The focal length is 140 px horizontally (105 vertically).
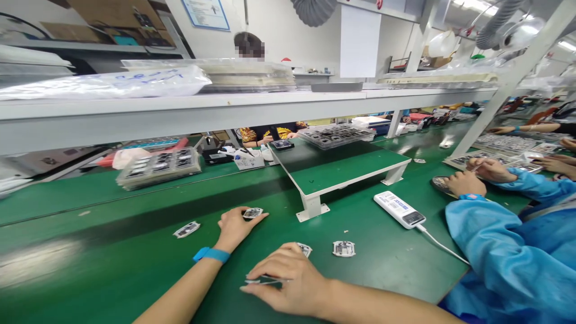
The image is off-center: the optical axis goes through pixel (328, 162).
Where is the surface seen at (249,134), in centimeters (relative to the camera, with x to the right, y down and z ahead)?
(-58.8, -27.2, 105.6)

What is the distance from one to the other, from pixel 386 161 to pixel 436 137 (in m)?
1.56

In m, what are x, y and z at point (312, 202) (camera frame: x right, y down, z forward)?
(-0.044, 0.140, 0.372)

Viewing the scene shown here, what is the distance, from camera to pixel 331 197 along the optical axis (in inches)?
19.22

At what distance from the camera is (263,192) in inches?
21.66

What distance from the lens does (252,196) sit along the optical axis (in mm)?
525

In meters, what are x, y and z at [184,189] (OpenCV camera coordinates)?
(-0.587, 0.152, 0.579)

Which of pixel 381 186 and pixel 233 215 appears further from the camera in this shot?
pixel 381 186

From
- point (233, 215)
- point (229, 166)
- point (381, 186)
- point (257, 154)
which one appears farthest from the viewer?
point (229, 166)

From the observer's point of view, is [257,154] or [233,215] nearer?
[233,215]

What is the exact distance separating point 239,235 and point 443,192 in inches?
27.21

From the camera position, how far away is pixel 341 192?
1.653 feet

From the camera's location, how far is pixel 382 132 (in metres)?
1.12

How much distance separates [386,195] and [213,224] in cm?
54.2

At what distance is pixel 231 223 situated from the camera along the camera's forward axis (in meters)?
0.36

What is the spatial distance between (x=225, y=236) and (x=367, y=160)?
0.48 meters

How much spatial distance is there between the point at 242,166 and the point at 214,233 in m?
0.38

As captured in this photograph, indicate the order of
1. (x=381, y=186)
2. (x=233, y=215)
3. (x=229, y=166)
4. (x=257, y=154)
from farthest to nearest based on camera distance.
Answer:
(x=229, y=166) → (x=257, y=154) → (x=381, y=186) → (x=233, y=215)

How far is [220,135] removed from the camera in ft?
8.93

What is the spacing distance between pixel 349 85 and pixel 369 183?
1.398ft

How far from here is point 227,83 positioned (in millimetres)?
307

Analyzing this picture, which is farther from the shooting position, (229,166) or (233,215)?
(229,166)

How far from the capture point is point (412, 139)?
4.360 feet
